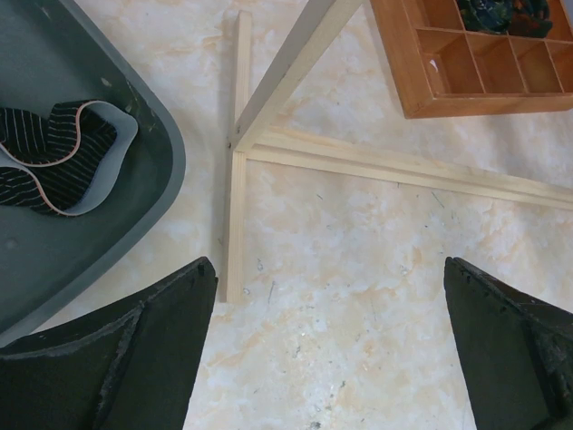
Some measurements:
The gap between the jaw tips and the striped underwear is about 8.7 in.
The lateral move that lines the hand up with the wooden compartment box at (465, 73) is 6.6 in to the right.
In the left-right direction, the grey tray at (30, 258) is displaced from the claw by 8.2 in to the left.
The gripper's remaining advance to be level with the wooden compartment box is 14.4 in.
